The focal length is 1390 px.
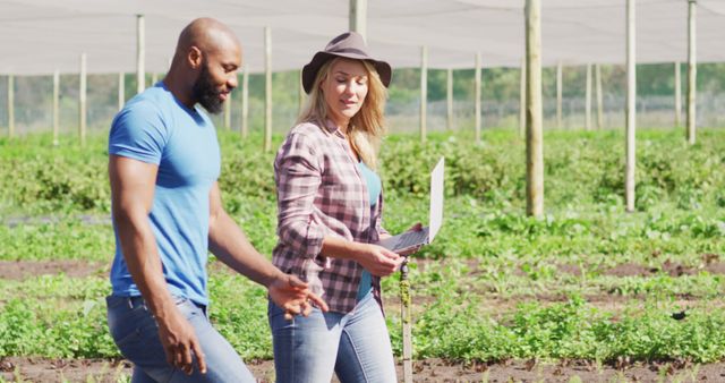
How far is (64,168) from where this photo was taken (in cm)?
1895

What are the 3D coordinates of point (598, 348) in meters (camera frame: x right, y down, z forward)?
(1.26, 0.83, 7.42)

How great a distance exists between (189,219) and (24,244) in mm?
10451

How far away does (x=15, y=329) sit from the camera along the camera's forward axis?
26.1 ft

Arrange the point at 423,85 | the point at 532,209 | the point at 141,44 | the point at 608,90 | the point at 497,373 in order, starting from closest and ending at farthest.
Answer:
the point at 497,373 → the point at 532,209 → the point at 141,44 → the point at 423,85 → the point at 608,90

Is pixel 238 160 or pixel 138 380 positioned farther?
pixel 238 160

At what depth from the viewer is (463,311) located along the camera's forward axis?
820 centimetres

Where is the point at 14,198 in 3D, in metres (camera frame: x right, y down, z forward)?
(-4.64, 0.10, 18.56)

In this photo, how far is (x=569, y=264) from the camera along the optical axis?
11852 mm

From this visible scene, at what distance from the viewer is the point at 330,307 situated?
402 cm

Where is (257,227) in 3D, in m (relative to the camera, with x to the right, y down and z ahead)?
(-1.05, 0.36, 13.98)

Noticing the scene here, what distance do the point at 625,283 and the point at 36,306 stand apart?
416 cm

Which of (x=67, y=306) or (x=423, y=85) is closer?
(x=67, y=306)

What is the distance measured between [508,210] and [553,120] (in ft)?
128

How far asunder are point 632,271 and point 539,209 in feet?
9.53

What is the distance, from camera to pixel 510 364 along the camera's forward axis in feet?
24.2

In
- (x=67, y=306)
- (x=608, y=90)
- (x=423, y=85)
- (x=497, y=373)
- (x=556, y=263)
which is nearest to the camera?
(x=497, y=373)

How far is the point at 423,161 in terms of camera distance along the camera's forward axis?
19094 mm

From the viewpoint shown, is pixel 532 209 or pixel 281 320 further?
pixel 532 209

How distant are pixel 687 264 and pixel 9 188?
406 inches

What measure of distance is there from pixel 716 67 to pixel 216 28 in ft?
202

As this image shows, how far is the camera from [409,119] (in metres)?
54.1

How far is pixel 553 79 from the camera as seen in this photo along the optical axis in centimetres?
6544
